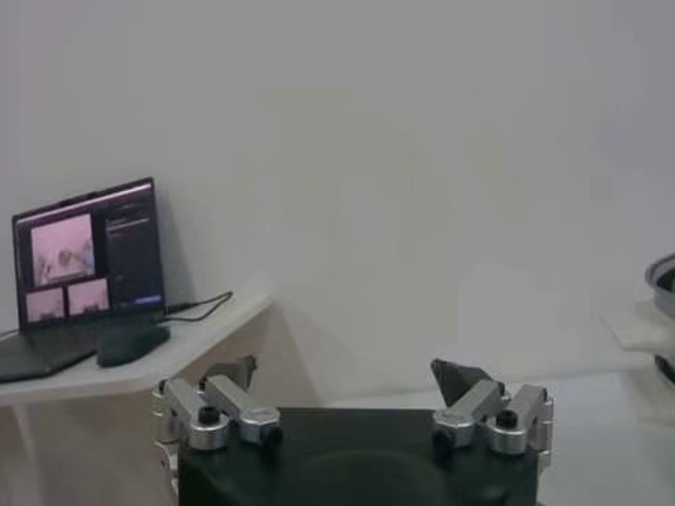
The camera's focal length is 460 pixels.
The distance between the camera and the surface at (557, 333) comes out to 69.4 cm.
Between the surface at (436, 179) and the surface at (25, 395), the one that comes first in depth is the surface at (25, 395).
In this image, the depth of the surface at (388, 189) is roughly 74.2 cm.
Looking at the surface at (477, 209) and the surface at (222, 235), the camera sits closer to the surface at (477, 209).
